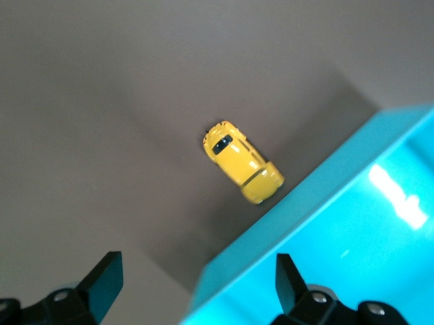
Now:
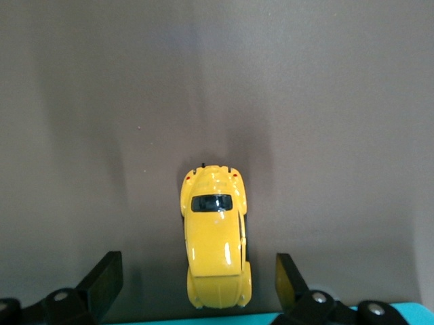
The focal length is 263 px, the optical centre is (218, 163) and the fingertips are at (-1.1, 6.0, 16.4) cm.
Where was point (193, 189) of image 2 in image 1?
[210, 146]
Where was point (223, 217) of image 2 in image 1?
[232, 146]
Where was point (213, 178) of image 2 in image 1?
[215, 133]
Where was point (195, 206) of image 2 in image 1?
[216, 151]
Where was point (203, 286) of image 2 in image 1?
[252, 187]
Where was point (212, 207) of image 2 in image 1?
[223, 145]
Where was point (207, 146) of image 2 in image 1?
[202, 121]
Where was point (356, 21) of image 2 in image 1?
out of view
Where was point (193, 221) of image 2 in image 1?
[220, 159]
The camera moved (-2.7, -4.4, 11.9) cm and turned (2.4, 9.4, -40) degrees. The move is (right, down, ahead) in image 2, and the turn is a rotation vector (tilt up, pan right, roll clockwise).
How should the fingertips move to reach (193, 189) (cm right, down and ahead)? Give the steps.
Match in image 1: (210, 146)
Lens distortion: small
Without the rotation = (210, 146) rotated by (-2.4, -9.4, 40) degrees = (179, 140)
Disparity in y = 140 - 189 = -49 px
Pixels from centre = 140 - 163 = -23 px
Depth = (focal length * move down - pixels from centre * move ahead) / disparity = (263 * (-4.4) - (-23) * 11.9) / (-49) = (-1157.2 - (-273.7)) / (-49) = -883.5 / (-49) = 18.0 cm
Right of the camera = (x - centre x) * depth / focal length = (193 - 218) * 18.0 / 263 = -1.7 cm
Down from the camera = (y - centre y) * depth / focal length = (189 - 163) * 18.0 / 263 = 1.8 cm
Offset = (right, down, depth) - fingertips = (-1.7, 1.8, 18.0) - (-1.1, 6.0, 16.4) = (-0.6, -4.2, 1.6) cm
Between the fingers? no
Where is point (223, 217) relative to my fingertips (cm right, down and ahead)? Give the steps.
Match in image 1: (232, 146)
Lens distortion: small
Without the rotation = (232, 146) rotated by (-2.4, -9.4, 40) degrees = (196, 155)
Disparity in y = 155 - 217 = -62 px
Pixels from centre = 155 - 163 = -8 px
Depth = (focal length * move down - pixels from centre * move ahead) / disparity = (263 * (-4.4) - (-8) * 11.9) / (-62) = (-1157.2 - (-95.2)) / (-62) = -1062 / (-62) = 17.1 cm
Right of the camera = (x - centre x) * depth / focal length = (223 - 218) * 17.1 / 263 = 0.3 cm
Down from the camera = (y - centre y) * depth / focal length = (217 - 163) * 17.1 / 263 = 3.5 cm
Offset = (right, down, depth) - fingertips = (0.3, 3.5, 17.1) - (-1.1, 6.0, 16.4) = (1.4, -2.5, 0.7) cm
Between the fingers? no
